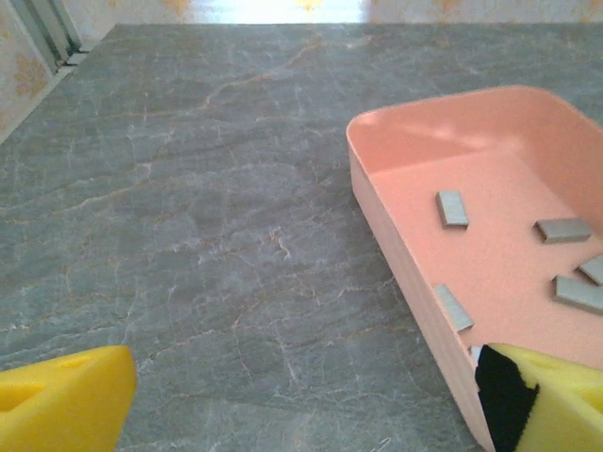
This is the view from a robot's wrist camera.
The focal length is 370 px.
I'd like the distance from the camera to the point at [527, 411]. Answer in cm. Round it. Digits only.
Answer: 7
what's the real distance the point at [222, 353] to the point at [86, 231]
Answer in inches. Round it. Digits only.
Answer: 5
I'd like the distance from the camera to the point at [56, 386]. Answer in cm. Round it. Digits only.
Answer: 7
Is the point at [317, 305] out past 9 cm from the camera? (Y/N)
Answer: Y.
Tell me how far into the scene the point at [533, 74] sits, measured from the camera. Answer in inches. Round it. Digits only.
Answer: 12
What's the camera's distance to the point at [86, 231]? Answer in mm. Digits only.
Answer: 223
